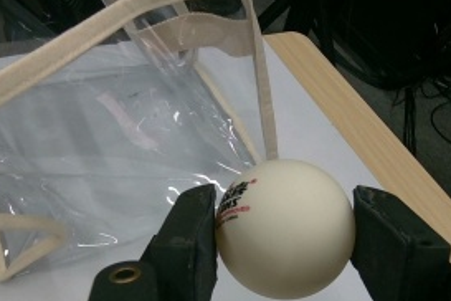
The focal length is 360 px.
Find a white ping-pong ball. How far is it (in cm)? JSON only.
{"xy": [286, 225], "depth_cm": 8.2}
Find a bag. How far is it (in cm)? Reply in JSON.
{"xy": [70, 128], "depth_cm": 34.7}
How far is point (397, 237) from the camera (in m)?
0.074
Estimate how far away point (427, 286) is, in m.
0.072
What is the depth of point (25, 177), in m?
0.309
